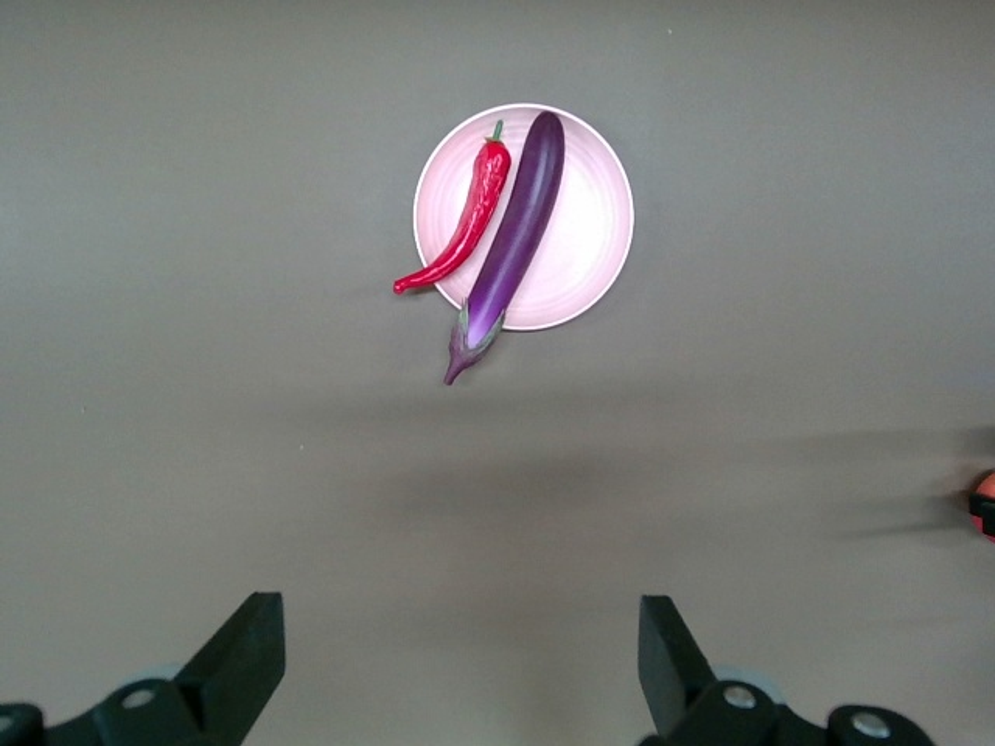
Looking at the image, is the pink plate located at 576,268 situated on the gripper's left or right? Right.
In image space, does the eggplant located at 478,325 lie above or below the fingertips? Above.
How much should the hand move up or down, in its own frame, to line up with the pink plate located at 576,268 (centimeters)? Up by 13.1 cm.
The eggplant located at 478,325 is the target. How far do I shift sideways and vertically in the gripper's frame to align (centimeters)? Left by 1.2 cm; up by 7.7 cm.
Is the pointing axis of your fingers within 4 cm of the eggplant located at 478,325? No.
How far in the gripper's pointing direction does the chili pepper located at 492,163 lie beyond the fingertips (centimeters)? Roughly 38.3 cm.
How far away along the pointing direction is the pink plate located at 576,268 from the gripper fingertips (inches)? Roughly 16.2 in.
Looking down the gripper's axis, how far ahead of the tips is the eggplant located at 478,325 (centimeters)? Roughly 37.1 cm.
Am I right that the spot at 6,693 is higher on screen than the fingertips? No.
